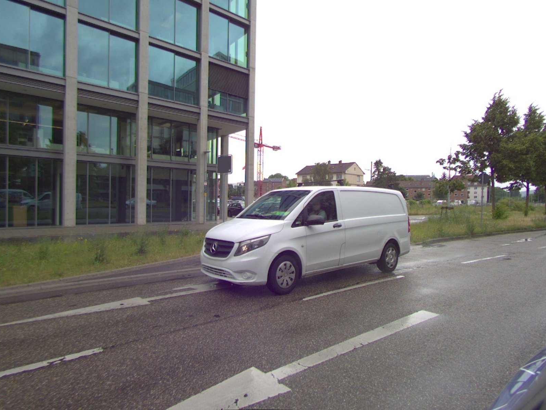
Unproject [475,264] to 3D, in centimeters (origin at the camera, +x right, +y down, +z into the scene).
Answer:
(505, 142, 871)

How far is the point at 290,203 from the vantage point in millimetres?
7992

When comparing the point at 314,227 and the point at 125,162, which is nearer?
the point at 314,227

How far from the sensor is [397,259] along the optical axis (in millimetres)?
7847

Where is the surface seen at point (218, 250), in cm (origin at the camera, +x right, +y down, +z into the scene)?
(-103, 82, 631)

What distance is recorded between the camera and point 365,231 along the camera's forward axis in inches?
279

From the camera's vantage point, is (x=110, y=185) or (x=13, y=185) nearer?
(x=13, y=185)

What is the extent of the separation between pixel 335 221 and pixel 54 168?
19239mm

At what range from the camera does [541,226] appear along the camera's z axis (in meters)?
21.9

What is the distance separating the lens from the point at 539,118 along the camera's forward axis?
33.9 meters

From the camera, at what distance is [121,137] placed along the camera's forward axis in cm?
2199

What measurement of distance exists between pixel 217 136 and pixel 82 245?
17171 millimetres

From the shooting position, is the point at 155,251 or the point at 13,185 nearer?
the point at 155,251

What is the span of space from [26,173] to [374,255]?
60.1 ft

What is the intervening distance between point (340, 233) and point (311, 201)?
2.82 ft

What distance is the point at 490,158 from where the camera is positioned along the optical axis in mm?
29656

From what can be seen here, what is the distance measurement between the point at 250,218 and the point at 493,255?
27.2ft

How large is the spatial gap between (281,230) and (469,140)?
28296 mm

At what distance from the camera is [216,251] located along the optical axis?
20.6 ft

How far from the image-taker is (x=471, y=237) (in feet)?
51.7

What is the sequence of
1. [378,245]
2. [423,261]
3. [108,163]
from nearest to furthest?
1. [378,245]
2. [423,261]
3. [108,163]

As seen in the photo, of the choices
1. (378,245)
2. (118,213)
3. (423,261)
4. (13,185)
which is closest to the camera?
(378,245)

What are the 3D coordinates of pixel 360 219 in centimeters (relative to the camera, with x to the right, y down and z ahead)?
(177, 27, 700)
